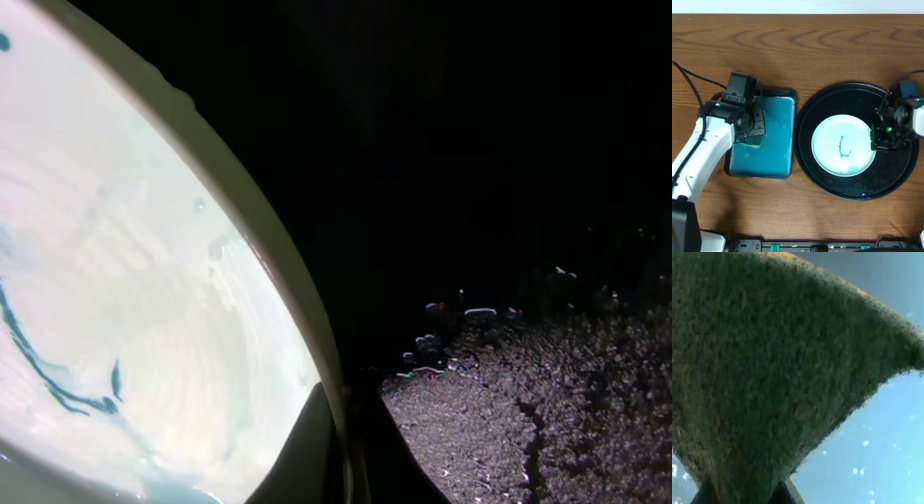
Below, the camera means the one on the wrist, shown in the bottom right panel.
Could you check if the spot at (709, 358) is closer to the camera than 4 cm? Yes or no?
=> No
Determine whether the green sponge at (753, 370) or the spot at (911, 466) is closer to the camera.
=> The green sponge at (753, 370)
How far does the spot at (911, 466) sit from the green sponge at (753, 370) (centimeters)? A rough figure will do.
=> Approx. 13 cm
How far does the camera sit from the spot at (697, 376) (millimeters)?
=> Approx. 80 mm
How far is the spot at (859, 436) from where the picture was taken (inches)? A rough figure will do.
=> Approx. 7 in
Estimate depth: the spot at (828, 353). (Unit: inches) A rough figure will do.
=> Approx. 3 in
